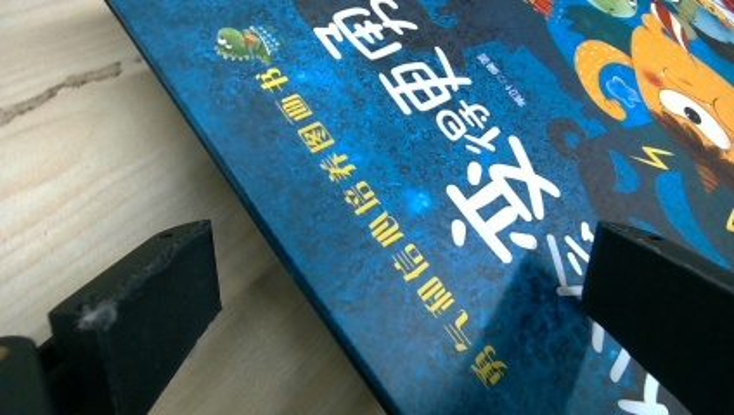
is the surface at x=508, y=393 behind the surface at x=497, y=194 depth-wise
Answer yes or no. no
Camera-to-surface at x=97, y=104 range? The surface at x=97, y=104 sits about 121mm away.
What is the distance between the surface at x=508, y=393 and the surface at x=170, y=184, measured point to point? It comes to 111mm.
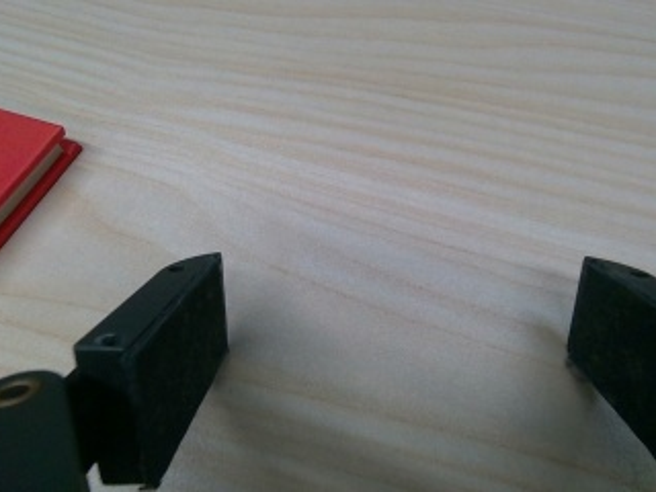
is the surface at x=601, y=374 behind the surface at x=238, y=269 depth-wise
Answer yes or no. no
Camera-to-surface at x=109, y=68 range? The surface at x=109, y=68 sits about 152mm away.
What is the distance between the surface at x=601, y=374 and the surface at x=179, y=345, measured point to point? It comes to 73mm.
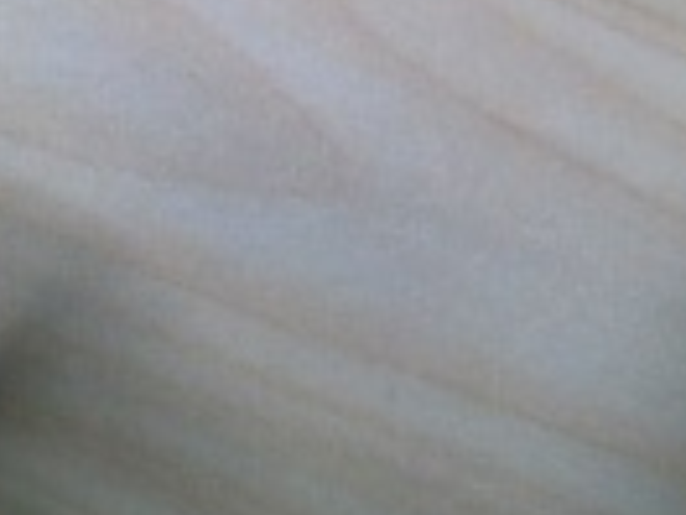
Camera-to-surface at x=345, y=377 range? The surface at x=345, y=377 sits about 105mm away.
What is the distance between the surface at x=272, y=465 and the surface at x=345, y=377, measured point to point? It comes to 10mm.
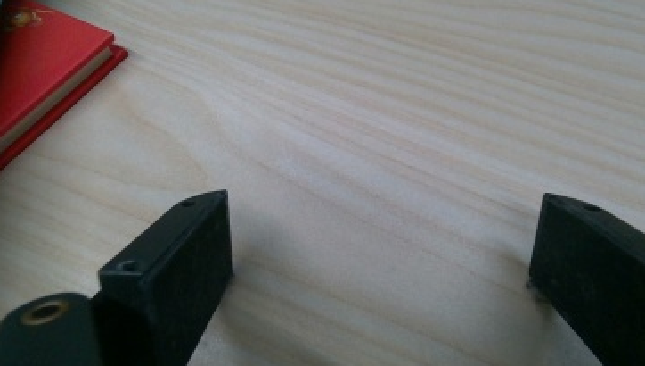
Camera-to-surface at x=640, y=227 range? The surface at x=640, y=227 sits about 104mm away.
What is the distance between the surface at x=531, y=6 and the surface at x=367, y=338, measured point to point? It comes to 142mm.
